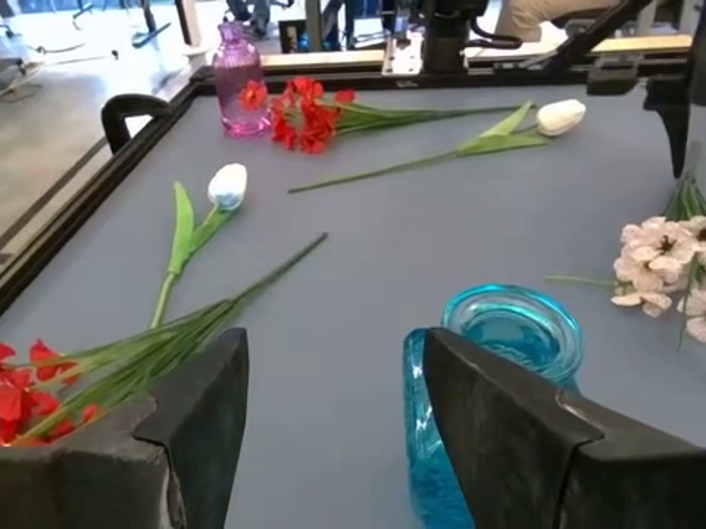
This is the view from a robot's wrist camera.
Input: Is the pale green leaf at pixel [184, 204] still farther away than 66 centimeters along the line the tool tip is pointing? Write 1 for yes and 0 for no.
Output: 0
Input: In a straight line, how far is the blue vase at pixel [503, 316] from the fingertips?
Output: 3.7 inches.
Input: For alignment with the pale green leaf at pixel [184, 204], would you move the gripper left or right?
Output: Left.
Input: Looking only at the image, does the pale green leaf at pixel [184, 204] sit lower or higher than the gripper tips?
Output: Higher.
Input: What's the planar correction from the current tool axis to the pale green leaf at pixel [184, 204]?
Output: Left: 4.4 inches; down: 1.6 inches.
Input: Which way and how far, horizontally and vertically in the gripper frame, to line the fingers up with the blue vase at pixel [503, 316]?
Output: Right: 2.6 inches; down: 0.8 inches.
